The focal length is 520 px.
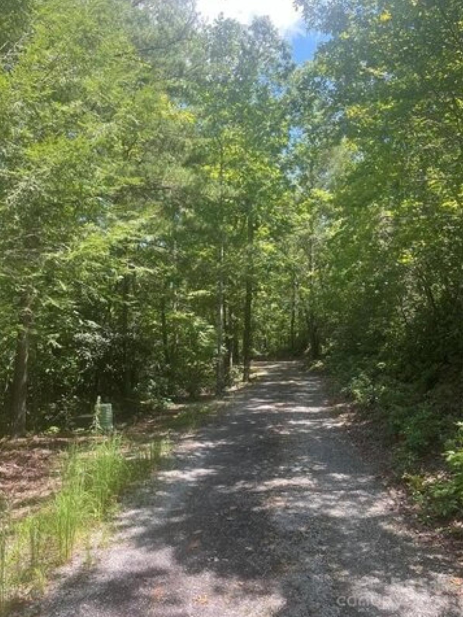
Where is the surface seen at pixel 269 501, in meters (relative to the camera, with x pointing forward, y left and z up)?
(6.29, -0.45, -2.33)

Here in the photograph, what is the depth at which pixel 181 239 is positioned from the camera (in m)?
14.0

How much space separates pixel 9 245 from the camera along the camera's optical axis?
21.6 feet

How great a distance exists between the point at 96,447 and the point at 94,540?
7.58 ft

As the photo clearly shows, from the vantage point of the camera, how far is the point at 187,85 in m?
13.9

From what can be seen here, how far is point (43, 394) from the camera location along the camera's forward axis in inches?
542

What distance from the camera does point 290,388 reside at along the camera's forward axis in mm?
17898

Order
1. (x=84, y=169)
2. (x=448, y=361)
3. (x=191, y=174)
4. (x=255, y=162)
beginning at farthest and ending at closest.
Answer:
(x=255, y=162) > (x=191, y=174) > (x=448, y=361) > (x=84, y=169)

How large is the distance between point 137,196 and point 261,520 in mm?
9401

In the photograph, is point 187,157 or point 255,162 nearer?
point 187,157

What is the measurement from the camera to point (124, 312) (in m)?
15.0

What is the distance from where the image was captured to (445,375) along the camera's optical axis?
9.97 m

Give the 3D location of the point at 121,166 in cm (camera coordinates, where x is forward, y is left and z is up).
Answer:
(952, 202, 259)

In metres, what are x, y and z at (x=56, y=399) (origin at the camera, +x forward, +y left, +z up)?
(13.93, 4.68, -2.43)

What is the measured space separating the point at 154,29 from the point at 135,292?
7.14 meters

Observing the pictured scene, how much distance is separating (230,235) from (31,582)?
1328cm

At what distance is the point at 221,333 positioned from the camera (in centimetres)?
1606

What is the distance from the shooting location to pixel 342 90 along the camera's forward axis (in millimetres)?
8082

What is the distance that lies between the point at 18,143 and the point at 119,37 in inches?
176

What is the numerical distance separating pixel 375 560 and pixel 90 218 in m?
6.23

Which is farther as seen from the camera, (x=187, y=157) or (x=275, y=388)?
(x=275, y=388)

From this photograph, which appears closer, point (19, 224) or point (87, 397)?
point (19, 224)

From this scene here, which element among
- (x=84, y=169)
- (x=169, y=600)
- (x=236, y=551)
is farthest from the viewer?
(x=84, y=169)
